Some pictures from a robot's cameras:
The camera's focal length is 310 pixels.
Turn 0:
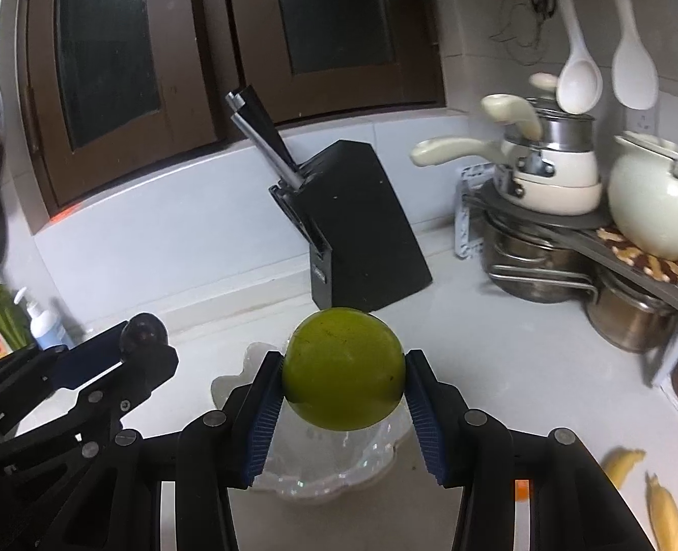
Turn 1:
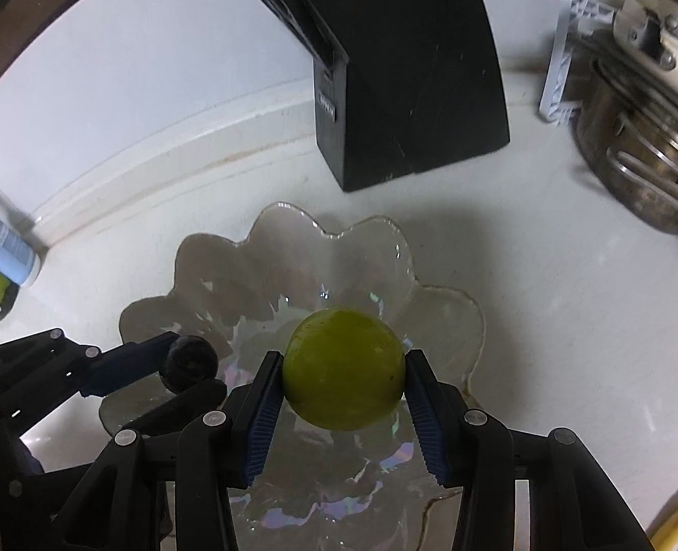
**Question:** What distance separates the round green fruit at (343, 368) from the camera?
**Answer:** 101 mm.

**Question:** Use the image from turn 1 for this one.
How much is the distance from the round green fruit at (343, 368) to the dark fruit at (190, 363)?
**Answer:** 73 mm.

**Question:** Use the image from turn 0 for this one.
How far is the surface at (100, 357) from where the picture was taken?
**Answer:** 123 mm.

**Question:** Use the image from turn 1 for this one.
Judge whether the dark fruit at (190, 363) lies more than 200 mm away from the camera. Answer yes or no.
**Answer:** No.

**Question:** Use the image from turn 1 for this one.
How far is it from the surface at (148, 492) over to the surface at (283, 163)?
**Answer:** 294 mm.

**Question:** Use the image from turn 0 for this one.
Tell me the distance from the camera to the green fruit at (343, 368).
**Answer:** 101 mm.

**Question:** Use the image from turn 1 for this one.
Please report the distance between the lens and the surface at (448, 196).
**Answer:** 244 mm.

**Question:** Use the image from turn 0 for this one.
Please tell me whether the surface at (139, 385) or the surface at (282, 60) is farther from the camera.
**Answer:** The surface at (282, 60).

